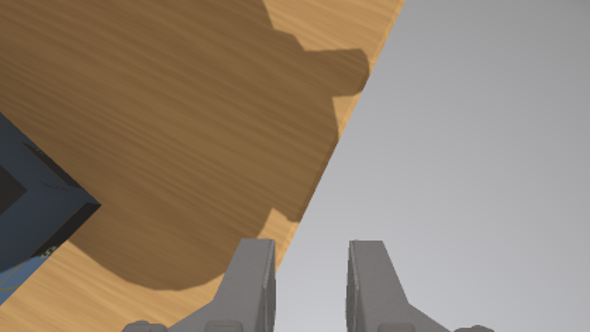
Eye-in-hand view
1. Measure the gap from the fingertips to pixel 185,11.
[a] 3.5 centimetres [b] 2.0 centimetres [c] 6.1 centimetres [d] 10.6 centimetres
[d] 10.6 centimetres
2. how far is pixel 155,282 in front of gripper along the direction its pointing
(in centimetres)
1.1 centimetres
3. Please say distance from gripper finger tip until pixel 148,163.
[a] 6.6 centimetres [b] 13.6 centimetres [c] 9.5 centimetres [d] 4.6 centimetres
[a] 6.6 centimetres
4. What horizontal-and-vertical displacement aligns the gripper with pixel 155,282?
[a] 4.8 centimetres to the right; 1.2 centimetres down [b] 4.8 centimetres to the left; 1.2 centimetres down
[b] 4.8 centimetres to the left; 1.2 centimetres down
